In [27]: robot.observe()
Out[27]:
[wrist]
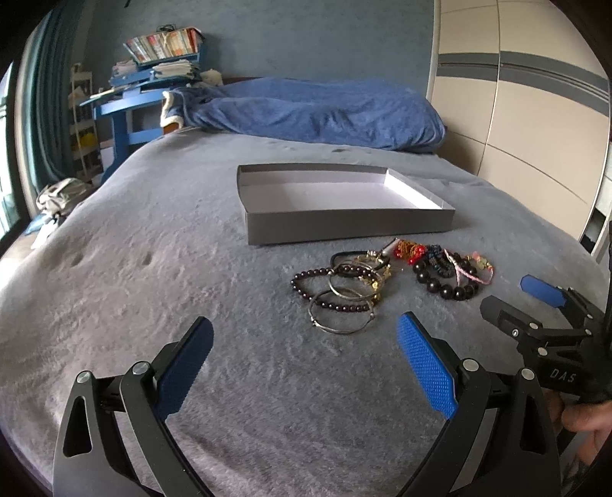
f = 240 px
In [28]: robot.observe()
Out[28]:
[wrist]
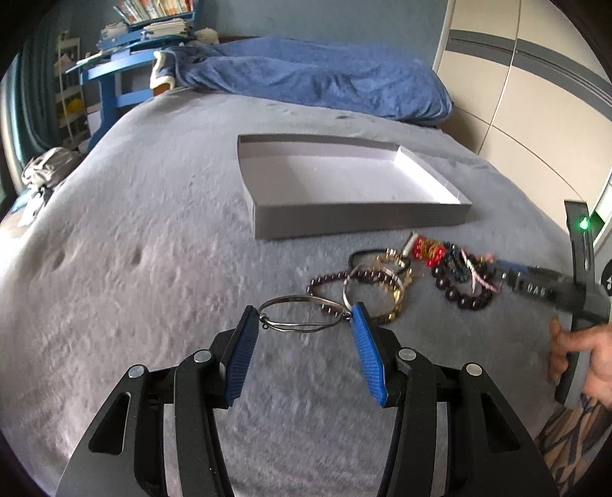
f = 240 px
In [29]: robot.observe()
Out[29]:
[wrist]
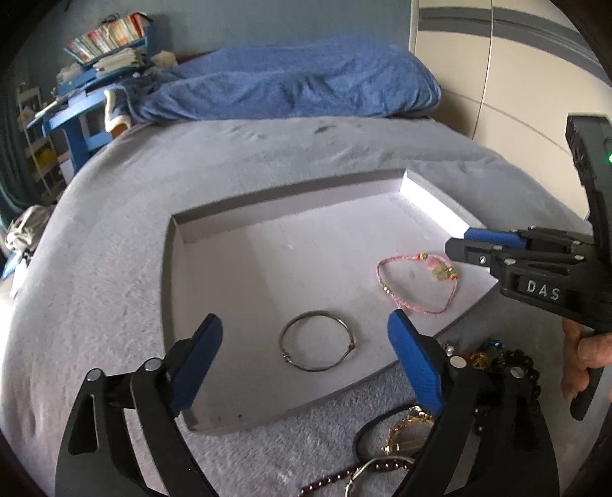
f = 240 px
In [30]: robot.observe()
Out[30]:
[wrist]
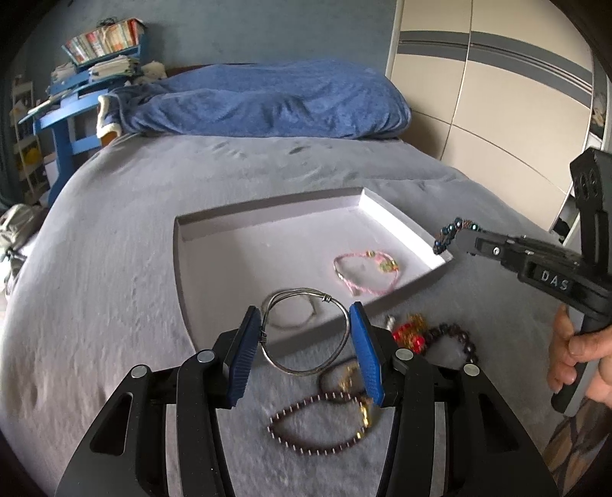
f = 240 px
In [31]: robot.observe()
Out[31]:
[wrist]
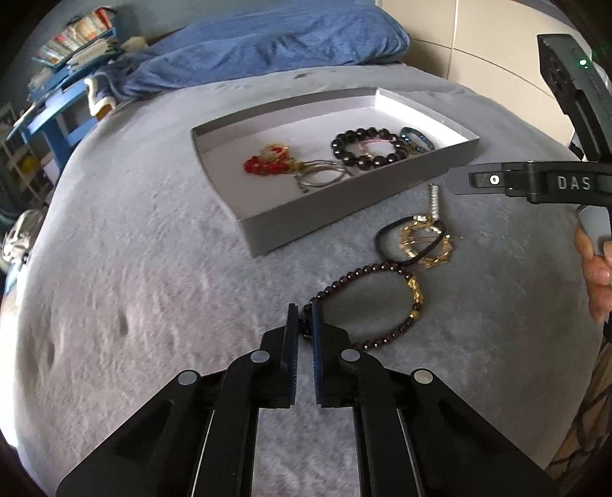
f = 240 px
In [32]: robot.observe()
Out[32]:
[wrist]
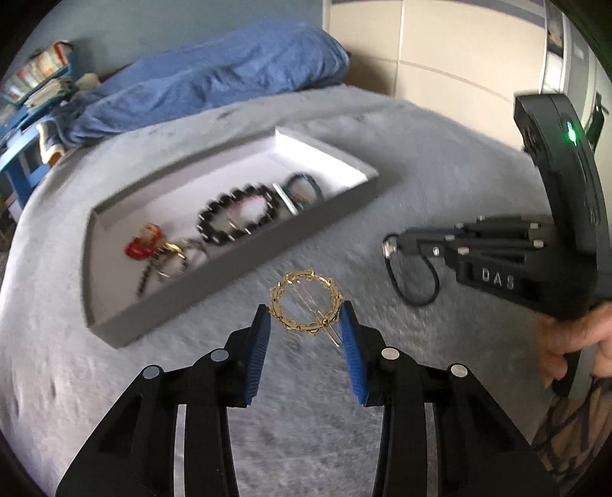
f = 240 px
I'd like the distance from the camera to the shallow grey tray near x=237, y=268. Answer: I'd estimate 17 centimeters.
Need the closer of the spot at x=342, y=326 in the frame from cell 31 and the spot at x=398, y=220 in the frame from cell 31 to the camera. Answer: It looks like the spot at x=342, y=326 in the frame from cell 31 is nearer.
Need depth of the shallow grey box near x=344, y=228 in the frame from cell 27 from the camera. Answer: Around 25 centimeters.
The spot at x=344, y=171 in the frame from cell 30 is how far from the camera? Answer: Close to 54 centimeters.
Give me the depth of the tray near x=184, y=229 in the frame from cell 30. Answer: About 26 centimeters from the camera.
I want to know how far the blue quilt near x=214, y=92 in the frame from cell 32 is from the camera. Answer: Looks like 71 centimeters.
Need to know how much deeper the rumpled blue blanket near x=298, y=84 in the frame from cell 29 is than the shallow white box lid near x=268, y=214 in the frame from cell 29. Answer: It's 47 centimeters farther away.
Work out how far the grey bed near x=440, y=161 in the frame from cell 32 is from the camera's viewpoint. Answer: Its depth is about 35 centimeters.
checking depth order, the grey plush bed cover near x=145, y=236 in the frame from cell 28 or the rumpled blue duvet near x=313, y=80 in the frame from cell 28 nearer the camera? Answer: The grey plush bed cover is nearer.
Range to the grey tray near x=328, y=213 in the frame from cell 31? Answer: It's roughly 16 centimeters from the lens.
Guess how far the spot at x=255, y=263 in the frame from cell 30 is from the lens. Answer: I'd estimate 26 centimeters.
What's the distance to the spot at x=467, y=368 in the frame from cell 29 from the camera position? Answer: Estimated at 6 centimeters.
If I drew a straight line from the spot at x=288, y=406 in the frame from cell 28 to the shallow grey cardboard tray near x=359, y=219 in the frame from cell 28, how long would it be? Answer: Roughly 17 centimeters.
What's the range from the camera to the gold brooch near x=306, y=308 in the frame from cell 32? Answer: About 16 centimeters from the camera.
